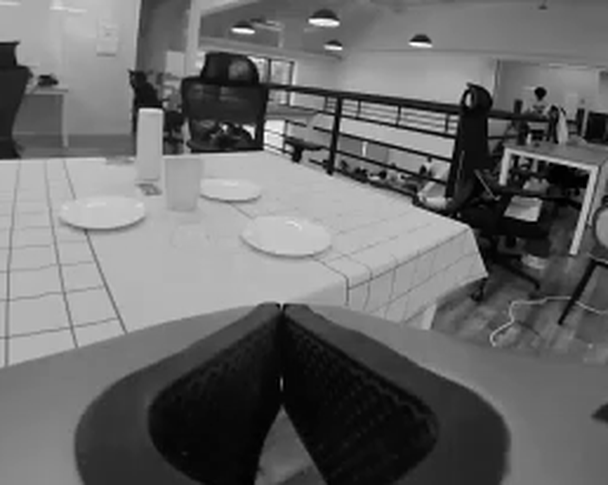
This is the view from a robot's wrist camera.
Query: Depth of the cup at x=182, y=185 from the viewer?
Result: 0.7 m.
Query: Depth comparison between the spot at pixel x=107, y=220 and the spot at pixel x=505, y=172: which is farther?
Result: The spot at pixel x=505, y=172.
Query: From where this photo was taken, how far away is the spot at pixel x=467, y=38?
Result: 5.2 m.
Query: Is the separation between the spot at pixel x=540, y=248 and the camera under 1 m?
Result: No.
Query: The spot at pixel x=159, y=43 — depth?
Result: 5.0 m.
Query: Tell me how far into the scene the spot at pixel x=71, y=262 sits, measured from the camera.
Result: 0.5 m.
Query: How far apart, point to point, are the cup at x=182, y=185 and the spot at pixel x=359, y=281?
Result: 0.4 m.
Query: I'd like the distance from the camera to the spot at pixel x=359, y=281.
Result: 0.6 m.
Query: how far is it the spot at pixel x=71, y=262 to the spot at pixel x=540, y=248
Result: 2.6 m.
